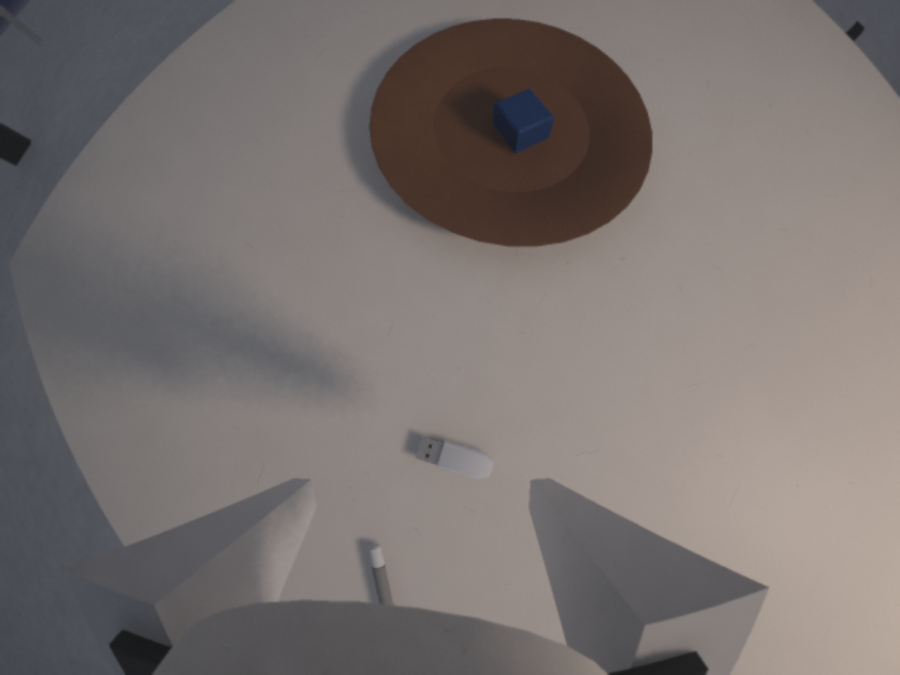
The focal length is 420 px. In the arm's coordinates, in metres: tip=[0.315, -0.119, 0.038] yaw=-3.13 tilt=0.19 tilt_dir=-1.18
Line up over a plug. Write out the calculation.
Plug: pixel (454, 457)
Going straight down, the gripper lands at: (437, 461)
Error right in the image ≈ 0.010 m
Error up in the image ≈ 0.002 m
Image right, in the arm's axes = (cos(yaw), sin(yaw)) = (cos(-3.13), sin(-3.13)) = (-1.000, -0.012)
Image up, in the arm's axes = (-sin(yaw), cos(yaw)) = (0.012, -1.000)
Move = error right * image right + error up * image up = 0.010 * (-1.000, -0.012) + 0.002 * (0.012, -1.000) = (-0.010, -0.002) m
Target = tip + move = (0.315, -0.119) + (-0.010, -0.002) = (0.305, -0.121) m
Length of the move = sqrt((-0.010)^2 + (-0.002)^2) = 0.010 m
Lined up to begin with (within 0.02 m)? 0.010 < 0.02, so yes
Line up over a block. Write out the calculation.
Block: pixel (522, 120)
Going straight down, the gripper lands at: (437, 461)
Error right in the image ≈ 0.048 m
Error up in the image ≈ 0.176 m
Image right, in the arm's axes = (cos(yaw), sin(yaw)) = (cos(-3.13), sin(-3.13)) = (-1.000, -0.012)
Image up, in the arm's axes = (-sin(yaw), cos(yaw)) = (0.012, -1.000)
Move = error right * image right + error up * image up = 0.048 * (-1.000, -0.012) + 0.176 * (0.012, -1.000) = (-0.046, -0.177) m
Target = tip + move = (0.315, -0.119) + (-0.046, -0.177) = (0.269, -0.296) m
Length of the move = sqrt((-0.046)^2 + (-0.177)^2) = 0.183 m
Lined up to begin with (within 0.02 m)? 0.183 >= 0.02, so no
